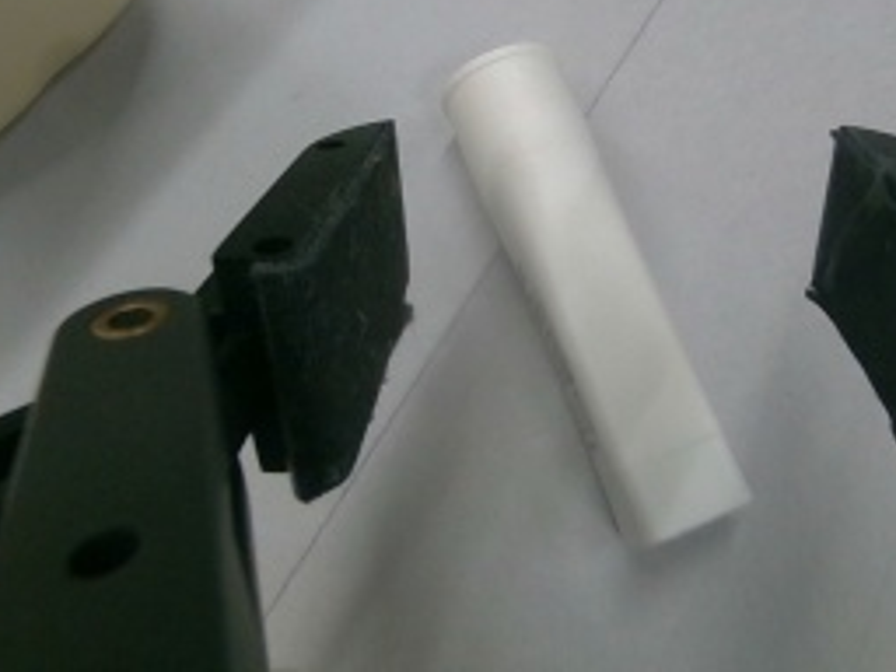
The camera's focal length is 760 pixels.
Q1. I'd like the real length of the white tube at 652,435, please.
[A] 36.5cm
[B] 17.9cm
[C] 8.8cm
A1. [C]

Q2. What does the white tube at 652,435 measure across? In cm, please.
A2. 2.0cm

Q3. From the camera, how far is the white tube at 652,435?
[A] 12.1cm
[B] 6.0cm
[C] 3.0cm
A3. [A]

